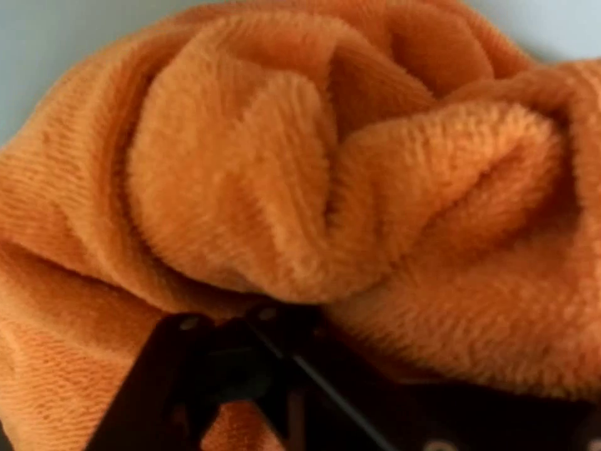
The estimated depth of pixel [410, 339] from the camera is ninety-nine millimetres.
The distance between the lens and pixel [357, 242] is ninety-nine millimetres.
Between pixel [339, 329] and pixel [56, 50], the more distant from the lens is pixel [56, 50].
The estimated depth of pixel [268, 254] from the camera is one hundred three millimetres.
Pixel [454, 337] sits ninety-five millimetres from the camera.
Pixel [535, 149] appears at a camera distance of ninety-one millimetres.
